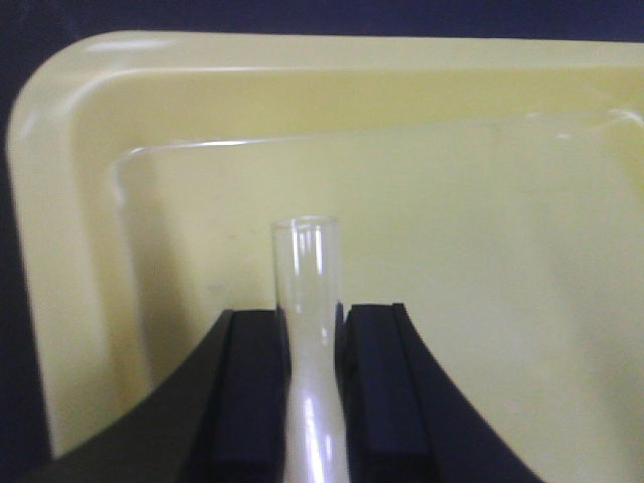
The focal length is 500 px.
| measured distance the point at (476, 225) to the point at (350, 130) (inches) | 3 |
| estimated depth of the point at (195, 309) (inches) | 6 |
| the point at (436, 292) depth value (inches) | 8 |
| farther one between the point at (365, 151) and the point at (621, 249) | point at (621, 249) |
| depth to the point at (476, 225) (inches) | 9 |
| measured depth of the point at (350, 130) (inches) | 8 |
| measured depth of the point at (601, 396) (inches) | 8 |
